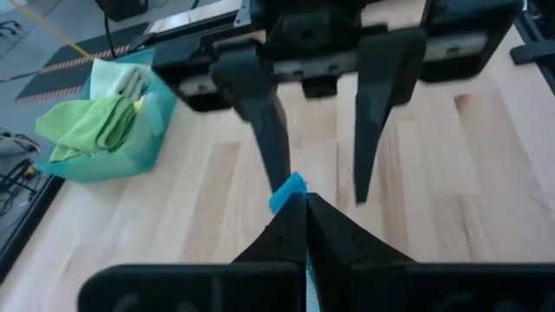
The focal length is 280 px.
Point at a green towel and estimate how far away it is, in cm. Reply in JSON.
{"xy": [85, 125], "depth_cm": 41.6}
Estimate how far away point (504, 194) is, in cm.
26.3
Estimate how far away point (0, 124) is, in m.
2.746
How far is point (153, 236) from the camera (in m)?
0.371
